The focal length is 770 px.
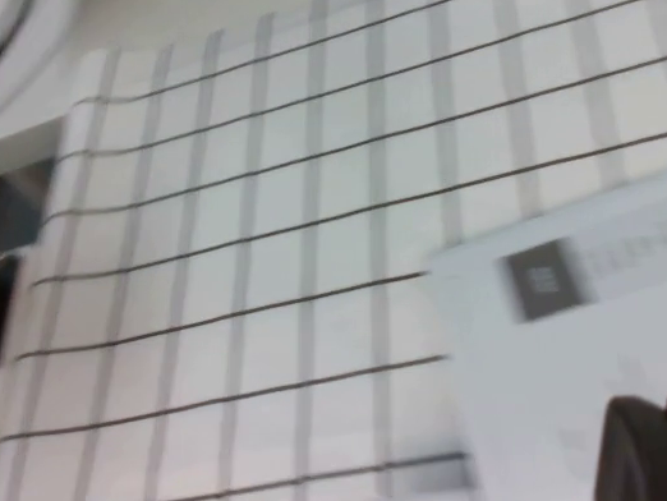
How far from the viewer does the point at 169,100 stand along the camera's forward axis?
1.808 ft

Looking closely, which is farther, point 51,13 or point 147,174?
point 51,13

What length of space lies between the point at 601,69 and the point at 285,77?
202 millimetres

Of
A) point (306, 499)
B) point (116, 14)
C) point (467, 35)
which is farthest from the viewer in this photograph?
point (116, 14)

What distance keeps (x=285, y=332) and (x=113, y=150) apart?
219mm

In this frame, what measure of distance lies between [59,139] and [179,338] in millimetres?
252

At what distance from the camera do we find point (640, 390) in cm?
30.3

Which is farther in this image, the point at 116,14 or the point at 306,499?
the point at 116,14

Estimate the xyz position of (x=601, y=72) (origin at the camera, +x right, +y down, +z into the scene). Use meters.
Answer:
(0.143, -0.095, 0.414)

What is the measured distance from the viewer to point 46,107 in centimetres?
60.9

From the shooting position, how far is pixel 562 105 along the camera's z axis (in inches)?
16.29

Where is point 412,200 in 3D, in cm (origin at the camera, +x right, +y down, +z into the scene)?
(4.3, -2.8, 42.2)

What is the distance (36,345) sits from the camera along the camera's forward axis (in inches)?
18.64

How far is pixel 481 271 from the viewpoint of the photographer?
1.238 feet

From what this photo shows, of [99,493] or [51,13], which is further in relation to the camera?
[51,13]

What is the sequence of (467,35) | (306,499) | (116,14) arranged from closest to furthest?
(306,499) < (467,35) < (116,14)

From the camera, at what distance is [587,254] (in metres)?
0.356

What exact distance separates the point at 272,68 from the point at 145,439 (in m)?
0.256

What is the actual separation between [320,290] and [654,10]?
23.6 centimetres

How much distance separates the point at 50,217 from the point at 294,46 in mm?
200

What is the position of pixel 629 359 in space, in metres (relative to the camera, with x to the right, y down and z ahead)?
(0.119, 0.044, 0.313)

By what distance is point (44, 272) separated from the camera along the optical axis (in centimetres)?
50.2

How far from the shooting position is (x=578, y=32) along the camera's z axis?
0.434 m
